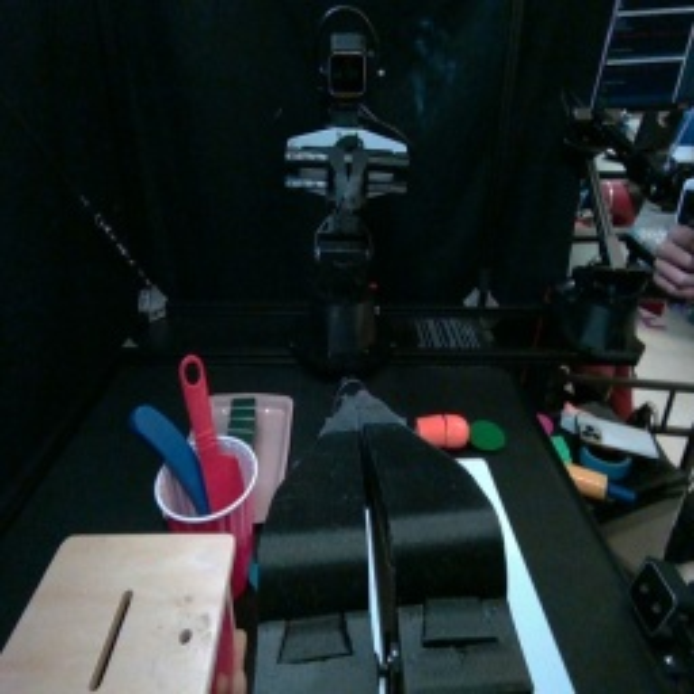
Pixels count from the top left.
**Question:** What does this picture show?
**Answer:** A black gripper reaches over a dark table holding a wooden box, a red cup with utensils in it, a pink tray and a few colourful items, with a robot arm standing at the far side.

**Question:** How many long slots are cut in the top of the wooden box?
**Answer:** Just one.

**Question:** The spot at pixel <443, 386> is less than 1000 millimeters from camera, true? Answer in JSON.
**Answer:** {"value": true}

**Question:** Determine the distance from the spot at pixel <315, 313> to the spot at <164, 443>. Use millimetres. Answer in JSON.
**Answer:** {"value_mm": 389}

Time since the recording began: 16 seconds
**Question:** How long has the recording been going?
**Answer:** 16 seconds.

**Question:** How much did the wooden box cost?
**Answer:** The photo doesn't show what the wooden box cost, so I can't tell.

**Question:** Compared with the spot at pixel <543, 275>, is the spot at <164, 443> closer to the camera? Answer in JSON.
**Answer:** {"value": true}

